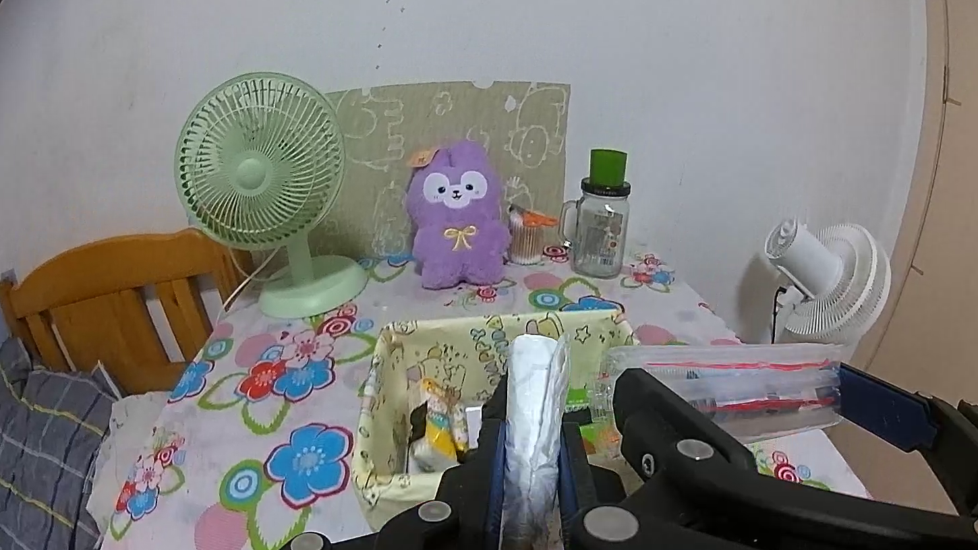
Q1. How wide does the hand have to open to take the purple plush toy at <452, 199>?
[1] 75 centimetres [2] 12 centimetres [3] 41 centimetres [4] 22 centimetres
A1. [2] 12 centimetres

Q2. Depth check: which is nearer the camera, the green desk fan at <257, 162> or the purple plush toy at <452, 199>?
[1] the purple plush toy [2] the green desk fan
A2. [2] the green desk fan

